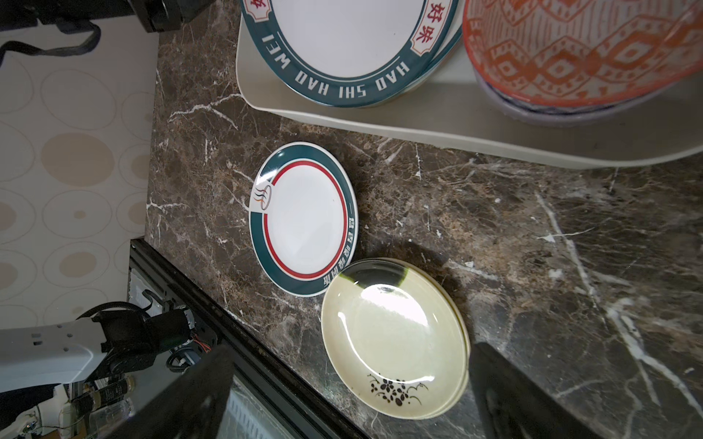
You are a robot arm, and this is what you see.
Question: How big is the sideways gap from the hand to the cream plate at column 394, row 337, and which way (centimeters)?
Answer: right: 4.8cm

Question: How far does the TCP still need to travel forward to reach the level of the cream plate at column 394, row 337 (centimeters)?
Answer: approx. 11.9cm

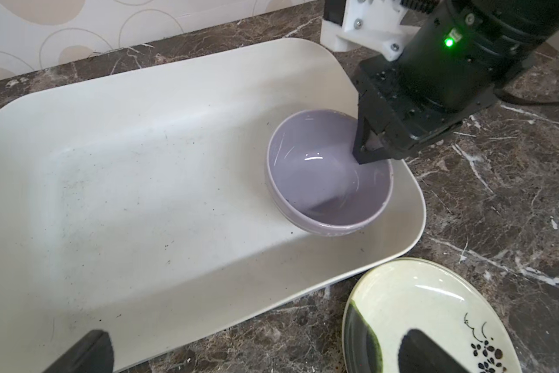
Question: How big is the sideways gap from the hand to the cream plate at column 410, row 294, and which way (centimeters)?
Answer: right: 15.0cm

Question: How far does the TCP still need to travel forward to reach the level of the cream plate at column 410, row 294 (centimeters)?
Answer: approx. 14.2cm

